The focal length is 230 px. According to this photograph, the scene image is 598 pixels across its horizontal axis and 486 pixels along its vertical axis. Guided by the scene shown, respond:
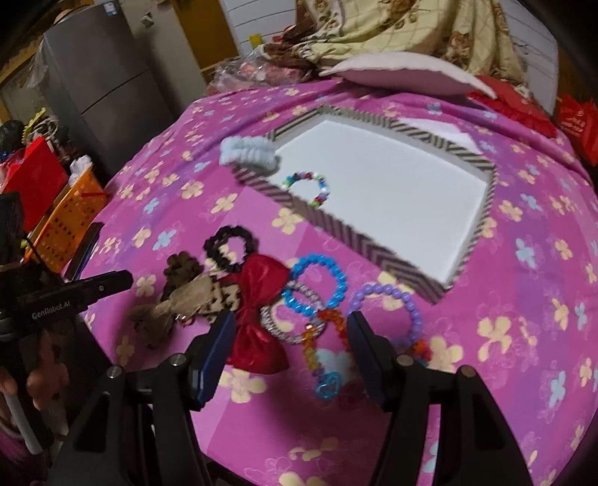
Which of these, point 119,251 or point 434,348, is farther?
point 119,251

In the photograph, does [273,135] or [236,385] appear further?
[273,135]

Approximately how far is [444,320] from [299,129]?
0.376m

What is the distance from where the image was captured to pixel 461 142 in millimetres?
280

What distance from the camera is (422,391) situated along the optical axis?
0.179 ft

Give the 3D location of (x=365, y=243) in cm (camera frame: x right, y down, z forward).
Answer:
(6.7, -1.1, 19.1)

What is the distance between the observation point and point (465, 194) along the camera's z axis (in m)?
0.224

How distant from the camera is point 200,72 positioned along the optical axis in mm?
1101

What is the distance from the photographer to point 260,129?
0.413 m

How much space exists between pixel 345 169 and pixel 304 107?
0.828 feet

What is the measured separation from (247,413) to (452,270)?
0.754ft

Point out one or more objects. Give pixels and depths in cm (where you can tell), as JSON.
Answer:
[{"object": "black scrunchie", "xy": [227, 249], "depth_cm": 26.6}, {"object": "striped tray", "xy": [336, 227], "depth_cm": 21.3}, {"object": "pink pillow", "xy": [403, 71]}, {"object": "multicolored bead bracelet", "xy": [308, 189]}, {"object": "cream floral blanket", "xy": [392, 30]}, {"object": "light blue scrunchie", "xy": [248, 152], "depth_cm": 28.9}]

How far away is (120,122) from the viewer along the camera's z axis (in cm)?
88.5

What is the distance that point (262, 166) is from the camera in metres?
0.308

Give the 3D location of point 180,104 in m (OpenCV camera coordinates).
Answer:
(-0.872, -1.224, 1.395)

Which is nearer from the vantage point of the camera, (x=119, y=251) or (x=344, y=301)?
(x=344, y=301)

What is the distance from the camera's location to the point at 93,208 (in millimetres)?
438

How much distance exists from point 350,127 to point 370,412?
42.3cm
